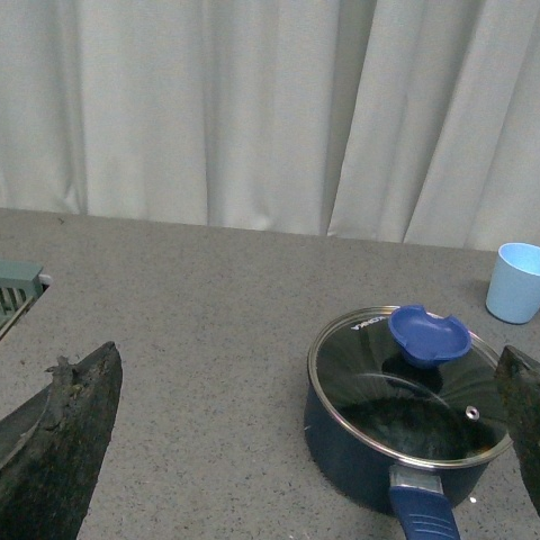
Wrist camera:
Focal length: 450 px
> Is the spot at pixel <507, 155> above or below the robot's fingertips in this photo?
above
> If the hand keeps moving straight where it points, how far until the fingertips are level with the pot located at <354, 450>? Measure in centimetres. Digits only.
13.8
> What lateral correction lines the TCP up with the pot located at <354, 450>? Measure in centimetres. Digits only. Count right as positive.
5.5
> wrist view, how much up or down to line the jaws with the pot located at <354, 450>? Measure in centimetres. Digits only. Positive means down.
20.3
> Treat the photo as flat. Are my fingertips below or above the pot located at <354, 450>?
above
